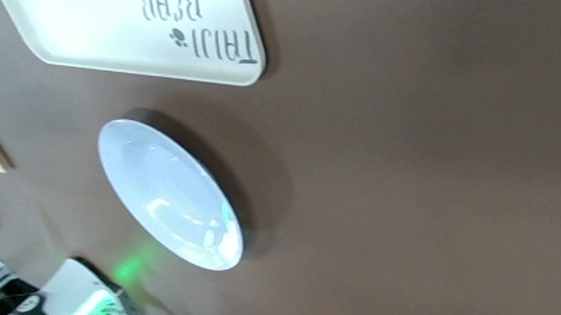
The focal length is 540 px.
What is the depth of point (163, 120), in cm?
59.8
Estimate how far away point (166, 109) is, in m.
0.58
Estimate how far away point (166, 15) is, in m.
0.48
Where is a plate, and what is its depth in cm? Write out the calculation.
Location: (165, 188)
Endpoints: (103, 127), (238, 261)
Size in the image = √((238 - 103)² + (261 - 127)²) = 190 px
Physical size ≈ 21.8 cm
Distance = focal length × physical size / size in the image = 540 × 21.8 / 190 = 62.0 cm
